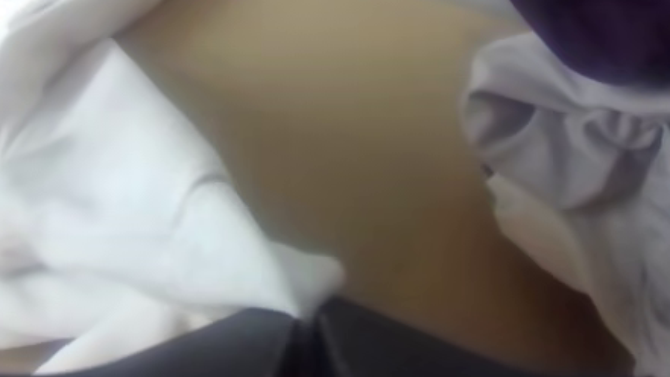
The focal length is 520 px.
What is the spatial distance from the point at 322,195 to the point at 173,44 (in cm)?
18.5

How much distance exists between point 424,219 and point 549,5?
0.159 metres

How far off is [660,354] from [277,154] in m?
0.253

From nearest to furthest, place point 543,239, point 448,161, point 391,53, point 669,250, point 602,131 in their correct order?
1. point 669,250
2. point 602,131
3. point 543,239
4. point 448,161
5. point 391,53

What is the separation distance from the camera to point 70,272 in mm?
242

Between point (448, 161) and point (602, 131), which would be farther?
point (448, 161)

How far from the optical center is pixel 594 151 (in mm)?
215

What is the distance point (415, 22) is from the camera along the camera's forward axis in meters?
0.423

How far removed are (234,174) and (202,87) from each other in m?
0.083

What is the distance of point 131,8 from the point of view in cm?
38.1

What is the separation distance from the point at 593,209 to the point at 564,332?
0.281 feet

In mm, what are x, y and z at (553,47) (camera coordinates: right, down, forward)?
(90, -56, 194)

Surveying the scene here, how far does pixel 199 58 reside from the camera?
0.386 m

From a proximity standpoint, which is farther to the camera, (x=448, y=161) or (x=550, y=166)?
(x=448, y=161)

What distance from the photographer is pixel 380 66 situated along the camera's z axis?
0.389m

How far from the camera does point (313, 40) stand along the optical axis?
0.403 meters

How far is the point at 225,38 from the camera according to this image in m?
0.400

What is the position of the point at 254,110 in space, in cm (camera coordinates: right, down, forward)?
(-5.6, -5.4, 35.9)

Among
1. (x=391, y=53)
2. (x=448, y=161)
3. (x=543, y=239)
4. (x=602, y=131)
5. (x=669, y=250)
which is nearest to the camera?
(x=669, y=250)

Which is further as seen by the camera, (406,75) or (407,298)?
(406,75)

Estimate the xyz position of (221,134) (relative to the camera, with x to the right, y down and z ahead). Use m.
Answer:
(-0.077, -0.036, 0.346)

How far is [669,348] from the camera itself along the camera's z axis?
0.176 meters

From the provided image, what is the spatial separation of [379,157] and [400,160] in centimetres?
1.4
